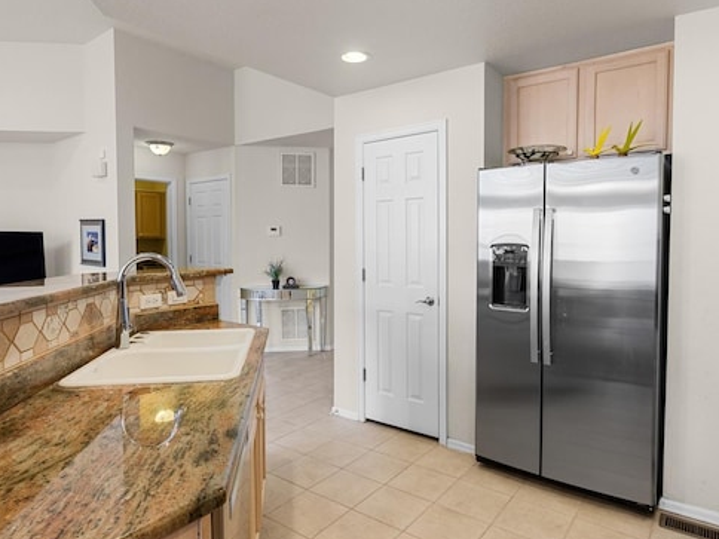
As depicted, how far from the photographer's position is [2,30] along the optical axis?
12.9 ft

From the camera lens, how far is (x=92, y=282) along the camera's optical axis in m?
1.80

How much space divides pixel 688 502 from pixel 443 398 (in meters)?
1.33

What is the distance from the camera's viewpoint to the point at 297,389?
434 cm

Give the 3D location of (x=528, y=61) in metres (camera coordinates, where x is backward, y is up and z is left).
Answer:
(-2.89, 1.24, -1.00)

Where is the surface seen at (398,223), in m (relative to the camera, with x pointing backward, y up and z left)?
(-3.32, 0.32, -0.27)

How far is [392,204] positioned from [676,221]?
164 centimetres

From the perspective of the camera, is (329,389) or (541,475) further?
(329,389)

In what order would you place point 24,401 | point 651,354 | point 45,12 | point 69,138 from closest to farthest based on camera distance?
point 24,401, point 651,354, point 45,12, point 69,138

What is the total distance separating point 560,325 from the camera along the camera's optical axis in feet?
8.24

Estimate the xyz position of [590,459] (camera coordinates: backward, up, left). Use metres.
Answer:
(-2.48, -0.95, -1.16)

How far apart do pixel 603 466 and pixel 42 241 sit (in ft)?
15.4

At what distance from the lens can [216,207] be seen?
18.3 ft

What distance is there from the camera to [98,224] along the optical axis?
13.6 ft

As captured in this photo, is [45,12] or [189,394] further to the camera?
[45,12]

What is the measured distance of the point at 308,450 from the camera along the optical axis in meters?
3.11

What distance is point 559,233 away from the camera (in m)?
2.49

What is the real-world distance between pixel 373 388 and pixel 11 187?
3.99m

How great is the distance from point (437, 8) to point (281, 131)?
2918mm

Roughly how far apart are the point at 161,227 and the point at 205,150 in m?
1.38

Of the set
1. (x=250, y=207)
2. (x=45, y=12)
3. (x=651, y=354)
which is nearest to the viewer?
(x=651, y=354)

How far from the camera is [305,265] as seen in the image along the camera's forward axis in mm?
5561

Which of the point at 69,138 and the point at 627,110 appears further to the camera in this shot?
the point at 69,138
